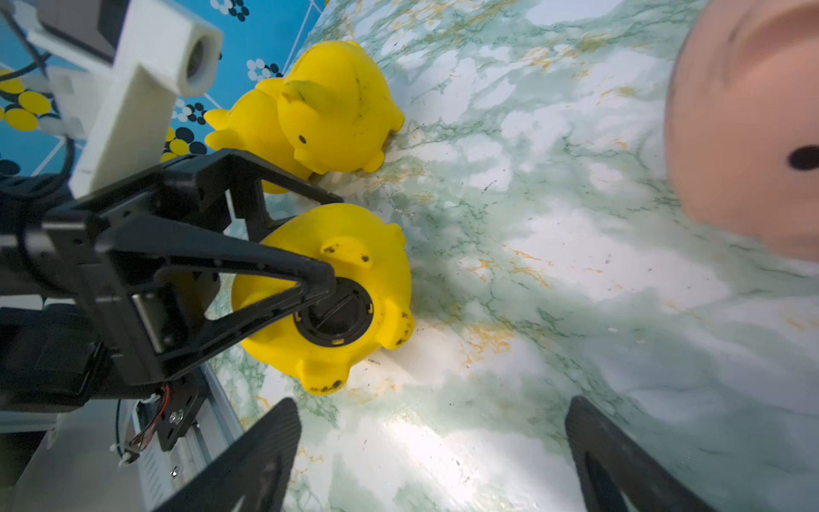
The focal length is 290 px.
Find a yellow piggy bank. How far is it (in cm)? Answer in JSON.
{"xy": [339, 114], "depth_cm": 25.4}
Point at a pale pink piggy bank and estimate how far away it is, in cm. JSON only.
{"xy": [743, 93], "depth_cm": 9.2}
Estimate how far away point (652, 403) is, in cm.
13.8
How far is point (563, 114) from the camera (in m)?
0.22
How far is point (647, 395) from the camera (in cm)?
14.0
